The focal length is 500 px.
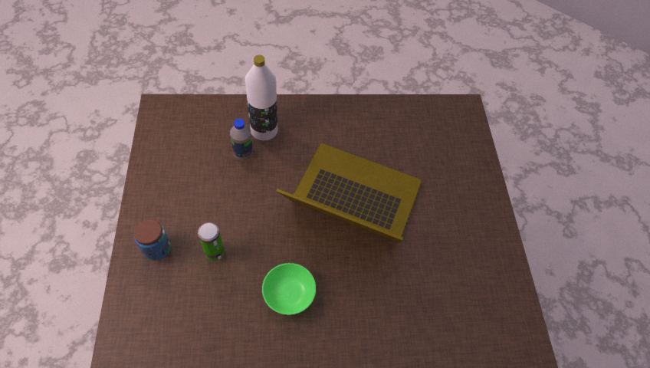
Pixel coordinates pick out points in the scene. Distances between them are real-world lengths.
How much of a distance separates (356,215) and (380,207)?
0.253 ft

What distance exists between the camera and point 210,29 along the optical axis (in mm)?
2741

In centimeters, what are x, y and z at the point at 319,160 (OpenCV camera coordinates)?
(-1.8, -7.3, 156.4)

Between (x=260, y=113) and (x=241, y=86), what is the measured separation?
3.632 feet

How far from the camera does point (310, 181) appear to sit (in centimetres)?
152.1

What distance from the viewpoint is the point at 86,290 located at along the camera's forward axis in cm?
193.5

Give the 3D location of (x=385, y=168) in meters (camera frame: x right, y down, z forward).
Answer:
(0.188, -0.049, 1.563)

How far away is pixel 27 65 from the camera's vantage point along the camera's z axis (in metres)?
2.525

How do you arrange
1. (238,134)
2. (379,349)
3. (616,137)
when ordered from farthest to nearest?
(616,137)
(238,134)
(379,349)

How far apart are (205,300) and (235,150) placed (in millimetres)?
458

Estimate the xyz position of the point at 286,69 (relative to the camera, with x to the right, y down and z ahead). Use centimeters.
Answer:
(-20.2, -59.8, 261.7)

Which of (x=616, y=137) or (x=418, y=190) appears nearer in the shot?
(x=418, y=190)

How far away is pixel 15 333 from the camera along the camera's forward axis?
6.024 feet

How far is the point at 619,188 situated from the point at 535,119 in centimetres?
50.5

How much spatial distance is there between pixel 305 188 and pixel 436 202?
1.311ft

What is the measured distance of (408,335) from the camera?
1303 millimetres

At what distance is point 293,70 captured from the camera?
8.586 feet

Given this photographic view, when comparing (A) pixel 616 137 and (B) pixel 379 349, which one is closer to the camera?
(B) pixel 379 349

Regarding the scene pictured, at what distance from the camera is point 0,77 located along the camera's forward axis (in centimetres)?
247.5

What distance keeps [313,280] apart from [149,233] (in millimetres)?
442

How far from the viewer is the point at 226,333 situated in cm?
127.8

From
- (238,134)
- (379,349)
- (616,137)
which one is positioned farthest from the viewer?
(616,137)

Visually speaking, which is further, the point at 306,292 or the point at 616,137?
the point at 616,137
